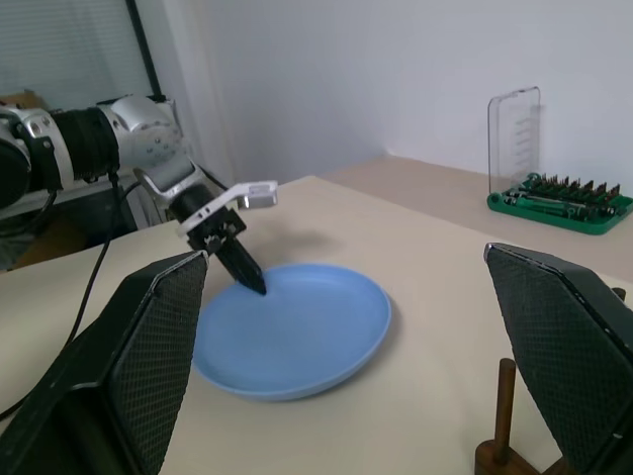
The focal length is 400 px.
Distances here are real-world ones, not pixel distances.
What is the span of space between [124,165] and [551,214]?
1.683 feet

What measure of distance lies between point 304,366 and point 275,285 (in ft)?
0.440

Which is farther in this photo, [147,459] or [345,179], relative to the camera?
[345,179]

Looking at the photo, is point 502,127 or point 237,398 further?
point 502,127

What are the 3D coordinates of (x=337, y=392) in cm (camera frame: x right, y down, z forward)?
(1.7, 12.3, 31.6)

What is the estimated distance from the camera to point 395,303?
1.341 feet

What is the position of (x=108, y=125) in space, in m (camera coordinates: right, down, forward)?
(-0.187, -0.101, 0.354)

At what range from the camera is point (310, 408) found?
0.305 m

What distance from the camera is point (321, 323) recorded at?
391 mm

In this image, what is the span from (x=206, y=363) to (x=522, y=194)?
19.11 inches

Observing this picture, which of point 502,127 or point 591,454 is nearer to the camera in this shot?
point 591,454

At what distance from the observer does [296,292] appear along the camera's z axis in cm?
44.3

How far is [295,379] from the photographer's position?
326 mm

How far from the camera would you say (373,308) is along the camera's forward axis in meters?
0.384

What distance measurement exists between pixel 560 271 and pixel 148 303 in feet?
0.247

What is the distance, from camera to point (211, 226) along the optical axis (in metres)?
0.425

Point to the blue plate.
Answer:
(295, 333)

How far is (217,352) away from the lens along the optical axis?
367 mm
